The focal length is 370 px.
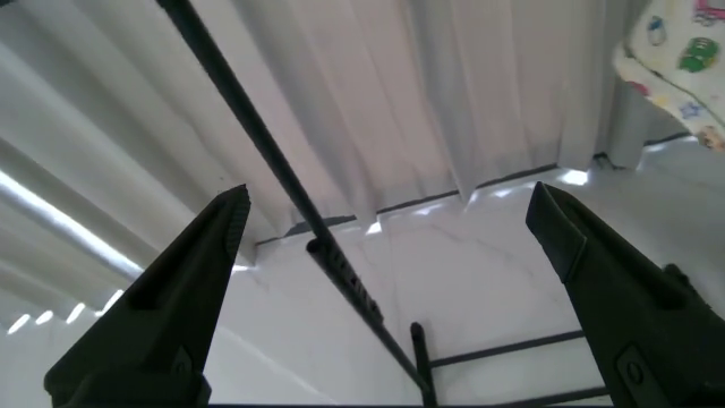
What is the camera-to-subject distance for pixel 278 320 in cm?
134.1

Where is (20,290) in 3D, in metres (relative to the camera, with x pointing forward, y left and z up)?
(1.582, 1.471, -0.369)

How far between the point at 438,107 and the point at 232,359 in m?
1.115

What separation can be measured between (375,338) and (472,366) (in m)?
0.305

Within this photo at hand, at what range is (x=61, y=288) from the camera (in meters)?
1.579

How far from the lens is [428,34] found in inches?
40.27

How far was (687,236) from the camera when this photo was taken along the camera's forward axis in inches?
41.15

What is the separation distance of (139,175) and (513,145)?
4.139ft

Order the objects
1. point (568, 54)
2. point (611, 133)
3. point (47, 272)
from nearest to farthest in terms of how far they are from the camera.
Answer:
point (568, 54) < point (611, 133) < point (47, 272)

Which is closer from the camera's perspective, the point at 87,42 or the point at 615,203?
the point at 87,42

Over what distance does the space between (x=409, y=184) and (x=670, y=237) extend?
0.819m

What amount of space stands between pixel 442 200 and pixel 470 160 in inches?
7.47

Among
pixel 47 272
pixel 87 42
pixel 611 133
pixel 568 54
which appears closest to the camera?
pixel 87 42

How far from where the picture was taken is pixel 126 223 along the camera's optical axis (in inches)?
50.85

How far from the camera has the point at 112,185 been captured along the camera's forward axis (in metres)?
1.183

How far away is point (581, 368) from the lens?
3.055 feet

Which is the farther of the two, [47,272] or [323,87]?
[47,272]

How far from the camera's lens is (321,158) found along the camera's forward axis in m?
1.259

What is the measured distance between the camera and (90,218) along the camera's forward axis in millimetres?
1258

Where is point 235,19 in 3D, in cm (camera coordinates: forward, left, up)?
(90.3, 30.8, 46.0)

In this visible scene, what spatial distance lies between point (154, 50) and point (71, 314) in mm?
1437

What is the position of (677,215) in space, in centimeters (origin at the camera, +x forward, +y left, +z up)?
(109.2, -95.3, -3.0)

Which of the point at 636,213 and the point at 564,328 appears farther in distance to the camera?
the point at 636,213
